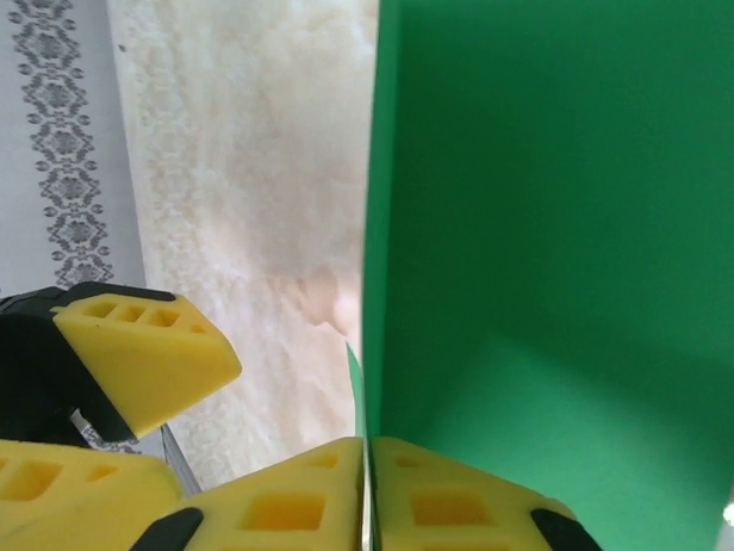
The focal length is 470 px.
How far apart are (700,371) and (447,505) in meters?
0.050

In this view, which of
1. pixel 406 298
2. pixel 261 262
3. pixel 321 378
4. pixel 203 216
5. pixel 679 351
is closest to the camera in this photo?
pixel 679 351

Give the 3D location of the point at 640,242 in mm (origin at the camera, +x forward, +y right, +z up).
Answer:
(86, 50, 6)

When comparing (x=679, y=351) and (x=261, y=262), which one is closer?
(x=679, y=351)

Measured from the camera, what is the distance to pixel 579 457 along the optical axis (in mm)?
102

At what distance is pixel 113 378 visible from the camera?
0.149 m

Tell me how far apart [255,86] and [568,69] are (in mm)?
168

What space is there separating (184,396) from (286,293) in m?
0.085

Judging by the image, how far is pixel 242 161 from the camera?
25.3cm

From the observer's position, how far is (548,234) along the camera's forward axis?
10.1cm

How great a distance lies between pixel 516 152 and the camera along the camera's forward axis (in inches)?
4.13

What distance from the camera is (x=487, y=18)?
0.106 meters

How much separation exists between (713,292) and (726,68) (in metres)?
0.035

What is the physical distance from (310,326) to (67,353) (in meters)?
0.094

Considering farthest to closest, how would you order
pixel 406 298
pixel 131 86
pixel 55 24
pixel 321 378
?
pixel 55 24
pixel 131 86
pixel 321 378
pixel 406 298

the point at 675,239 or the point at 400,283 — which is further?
the point at 400,283

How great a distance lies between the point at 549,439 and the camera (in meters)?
0.108

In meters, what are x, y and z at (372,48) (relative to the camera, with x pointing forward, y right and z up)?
(0.144, 0.002, 0.070)

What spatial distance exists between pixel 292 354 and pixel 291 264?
0.047 meters

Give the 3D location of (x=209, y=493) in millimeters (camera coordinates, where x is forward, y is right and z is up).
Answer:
(67, -23, -32)

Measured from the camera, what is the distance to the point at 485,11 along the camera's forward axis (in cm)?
10.6

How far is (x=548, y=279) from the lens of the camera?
0.337ft

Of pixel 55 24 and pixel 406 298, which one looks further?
pixel 55 24
